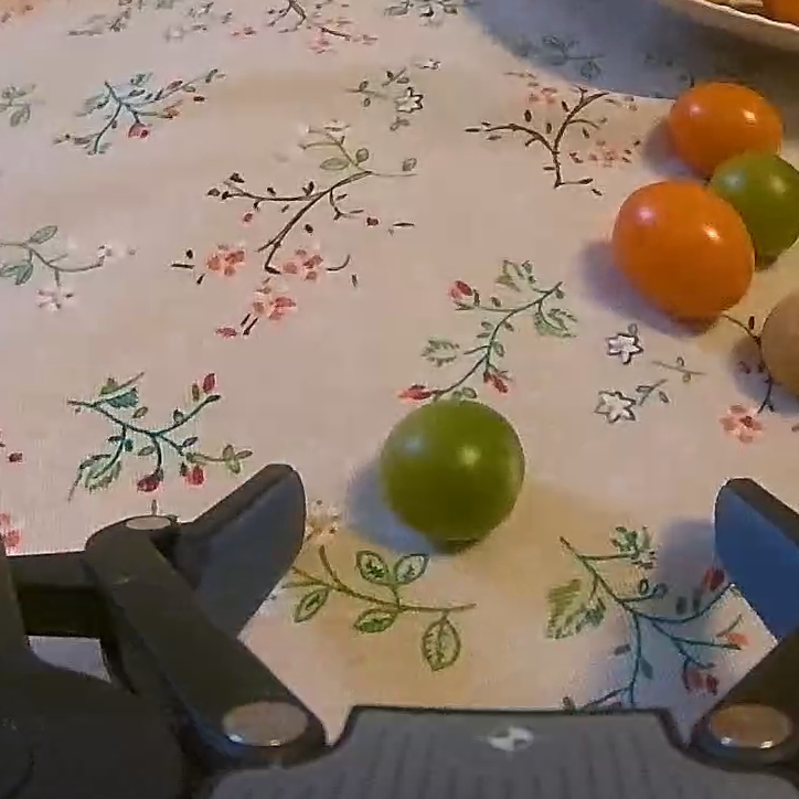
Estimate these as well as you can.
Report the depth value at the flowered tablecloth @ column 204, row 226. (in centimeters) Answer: About 20.7 centimeters.
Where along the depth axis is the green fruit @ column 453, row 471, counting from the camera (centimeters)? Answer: It's 14.6 centimeters away.
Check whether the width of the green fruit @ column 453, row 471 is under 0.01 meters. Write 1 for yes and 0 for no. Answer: 0
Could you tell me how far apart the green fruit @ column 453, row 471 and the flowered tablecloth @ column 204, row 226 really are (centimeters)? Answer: Just about 10.6 centimeters.
